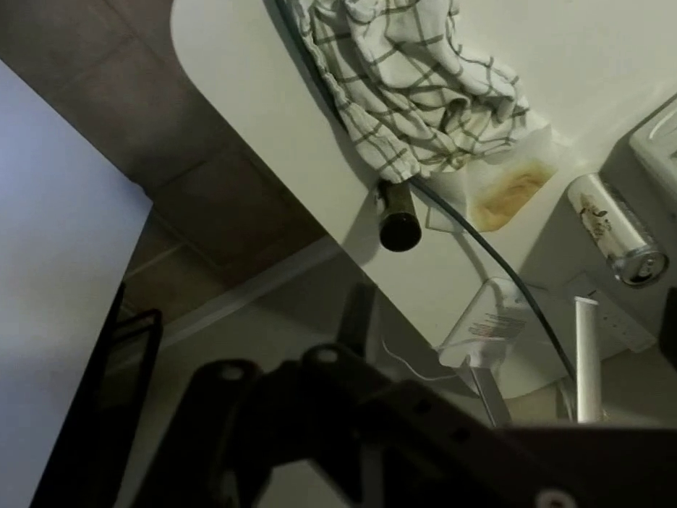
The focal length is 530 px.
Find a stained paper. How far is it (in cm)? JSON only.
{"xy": [511, 196], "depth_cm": 65.4}
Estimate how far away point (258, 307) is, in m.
1.512
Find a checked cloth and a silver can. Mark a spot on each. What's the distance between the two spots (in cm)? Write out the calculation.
Checked cloth: pixel (420, 81), depth ≈ 49.2 cm
Silver can: pixel (615, 229), depth ≈ 57.8 cm
Offset across the image ≈ 25.2 cm
Depth offset = 57.8 − 49.2 = 8.6 cm
Straight-line distance = √(offset across the image² + depth offset²) = √(25.2² + 8.6²) = 26.6 cm
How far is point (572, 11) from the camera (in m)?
0.527
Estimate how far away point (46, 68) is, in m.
1.132
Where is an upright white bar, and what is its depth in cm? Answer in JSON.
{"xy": [589, 360], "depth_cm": 59.7}
